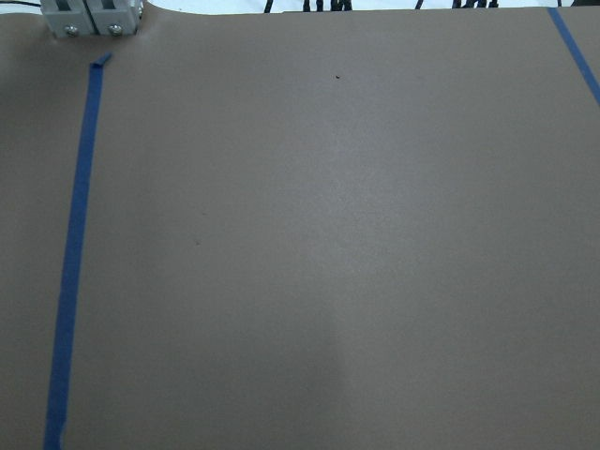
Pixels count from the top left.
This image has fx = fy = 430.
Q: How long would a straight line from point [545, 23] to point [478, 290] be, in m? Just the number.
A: 0.283
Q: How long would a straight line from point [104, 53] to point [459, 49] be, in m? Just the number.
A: 0.293
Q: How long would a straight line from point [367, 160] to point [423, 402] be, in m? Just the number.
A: 0.162
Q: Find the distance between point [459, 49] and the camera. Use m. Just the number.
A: 0.372
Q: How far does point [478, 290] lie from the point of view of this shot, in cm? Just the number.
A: 26.8
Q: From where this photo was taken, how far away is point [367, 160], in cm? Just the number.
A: 30.9
